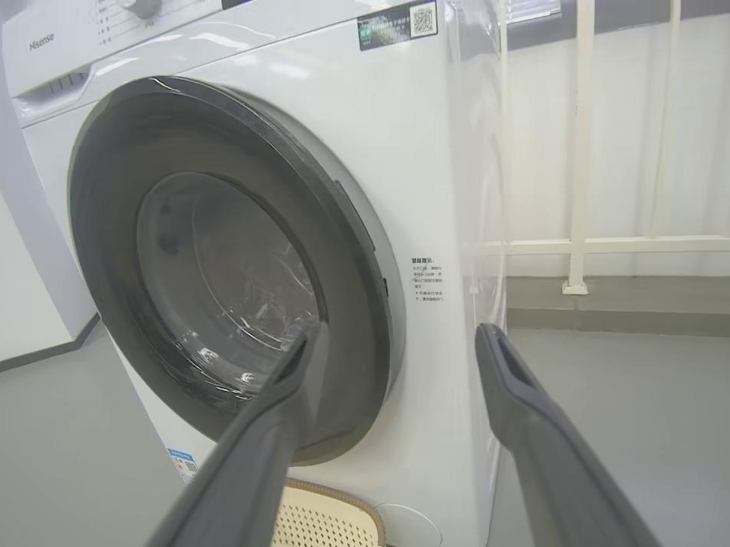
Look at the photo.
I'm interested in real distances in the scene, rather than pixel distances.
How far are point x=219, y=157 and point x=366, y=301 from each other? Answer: 203 millimetres
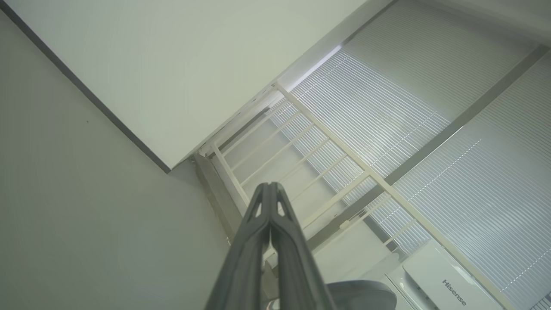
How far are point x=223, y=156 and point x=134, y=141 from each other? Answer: 582 millimetres
